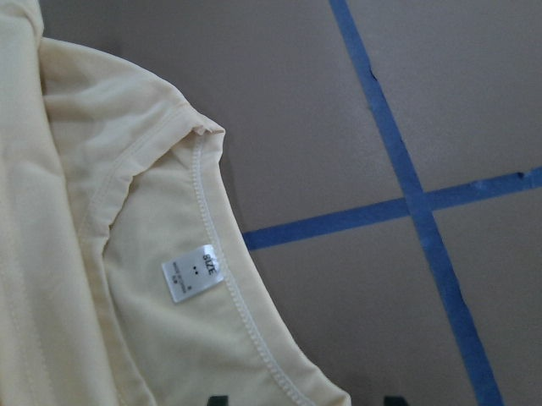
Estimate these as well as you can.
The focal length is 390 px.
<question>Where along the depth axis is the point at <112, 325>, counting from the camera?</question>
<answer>about 186 millimetres</answer>
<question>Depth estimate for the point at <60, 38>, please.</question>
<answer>about 270 millimetres</answer>
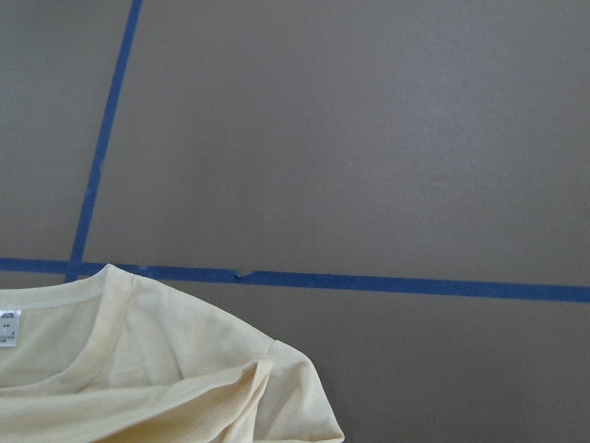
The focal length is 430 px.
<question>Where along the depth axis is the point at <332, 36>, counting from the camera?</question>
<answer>about 357 millimetres</answer>
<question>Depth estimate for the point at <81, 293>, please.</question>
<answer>about 312 millimetres</answer>
